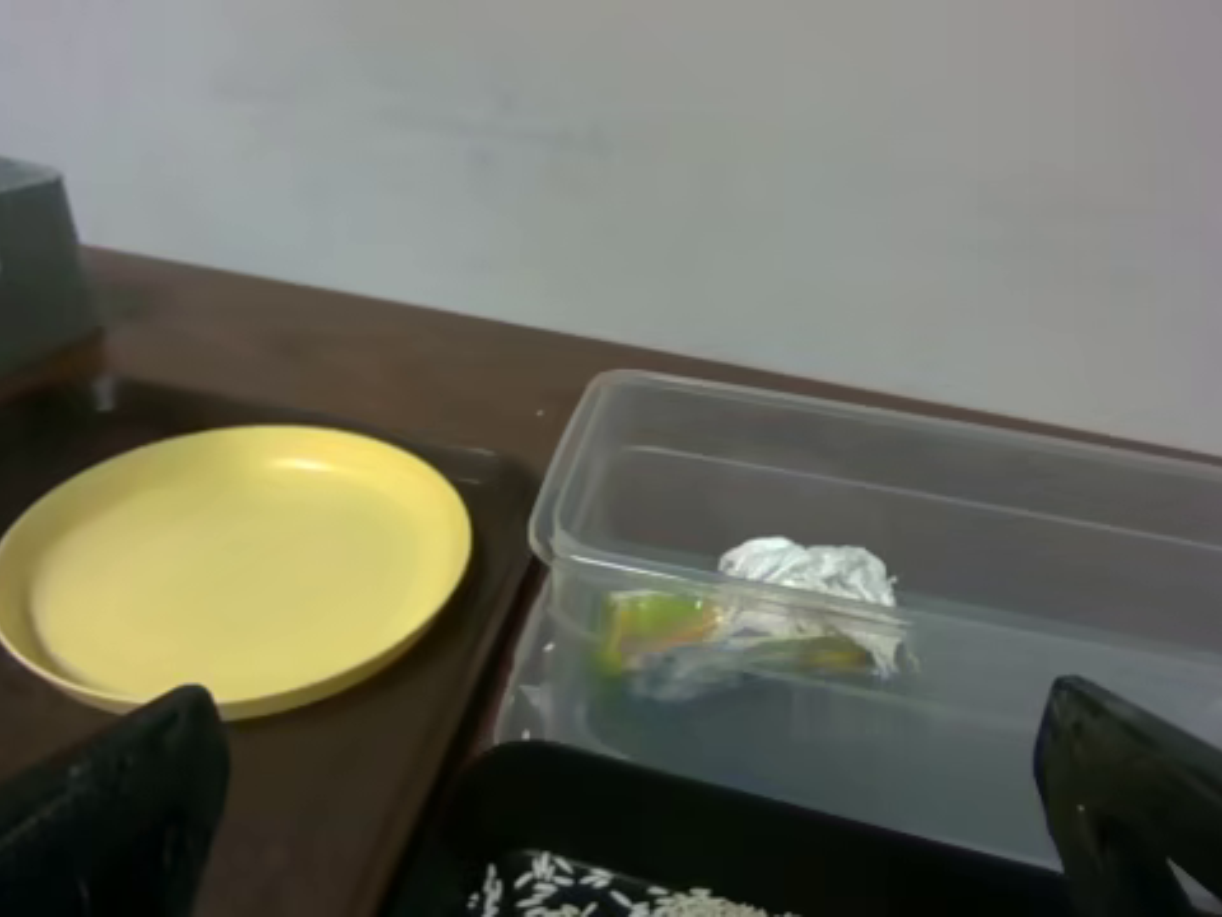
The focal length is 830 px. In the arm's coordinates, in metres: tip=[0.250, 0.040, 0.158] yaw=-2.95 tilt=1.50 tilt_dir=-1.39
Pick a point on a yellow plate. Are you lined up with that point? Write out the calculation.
Yellow plate: pixel (240, 564)
Going straight down, the gripper lands: below the picture
Gap right in the picture ≈ -0.151 m
Gap up in the picture ≈ 0.226 m
Picture right, in the arm's axes = (cos(yaw), sin(yaw)) = (cos(-2.95), sin(-2.95)) = (-0.982, -0.190)
Picture up, in the arm's axes = (-sin(yaw), cos(yaw)) = (0.190, -0.982)
Move = gap right · picture right + gap up · picture up = -0.151 · (-0.982, -0.190) + 0.226 · (0.190, -0.982) = (0.191, -0.193) m
New position = tip + move = (0.250, 0.040) + (0.191, -0.193) = (0.441, -0.153) m
Length of the move = √(0.191² + (-0.193)²) = 0.272 m
Lined up (within 0.02 m)? 0.272 ≥ 0.02, so no
